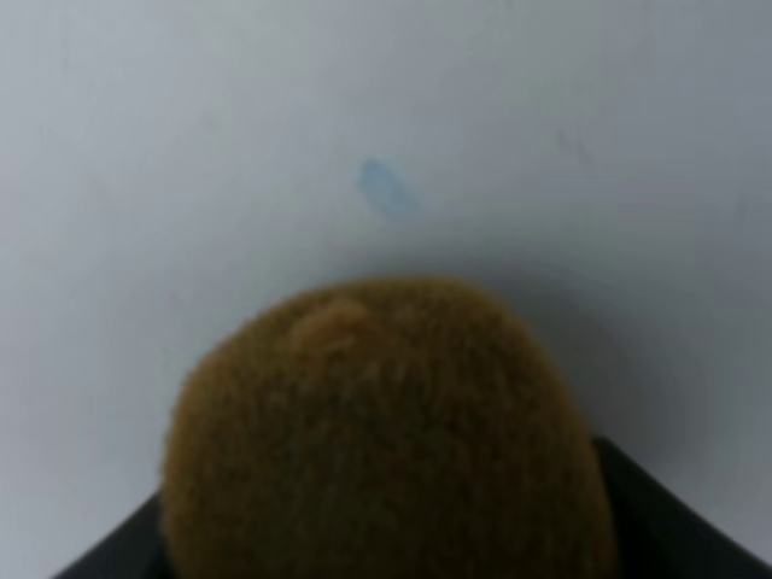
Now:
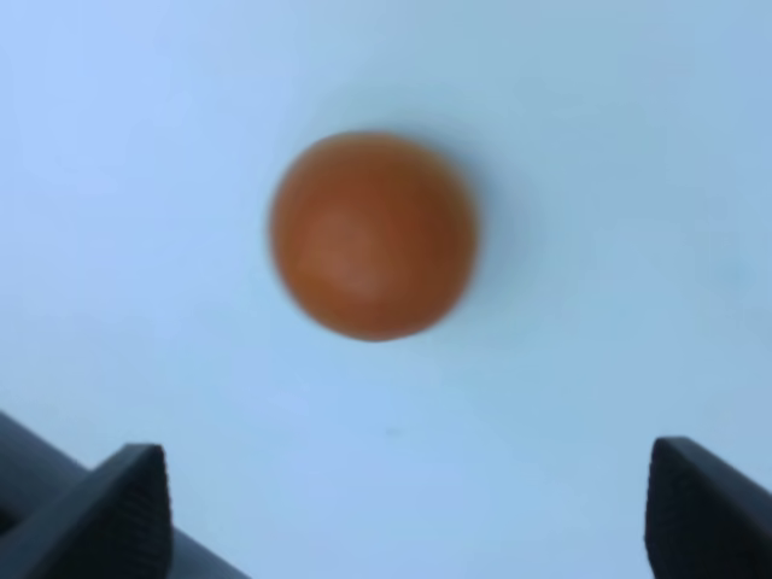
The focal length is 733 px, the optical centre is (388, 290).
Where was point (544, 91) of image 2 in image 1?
out of view
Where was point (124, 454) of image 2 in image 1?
on the gripper
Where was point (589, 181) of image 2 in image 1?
out of view
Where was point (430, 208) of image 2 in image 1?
out of view
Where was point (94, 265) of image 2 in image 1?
out of view
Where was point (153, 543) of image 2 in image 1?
on the gripper
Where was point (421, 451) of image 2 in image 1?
out of view
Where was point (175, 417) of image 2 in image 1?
out of view
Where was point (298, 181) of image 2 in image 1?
out of view
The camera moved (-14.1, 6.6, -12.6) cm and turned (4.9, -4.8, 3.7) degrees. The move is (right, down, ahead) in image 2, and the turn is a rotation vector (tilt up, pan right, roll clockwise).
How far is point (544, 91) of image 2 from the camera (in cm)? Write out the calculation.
Match in image 1: out of view, so can't triangulate
Depth ~ 24.9 cm
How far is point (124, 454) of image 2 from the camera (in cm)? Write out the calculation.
Match in image 1: it moves with the camera, so can't triangulate
Depth ~ 11.2 cm
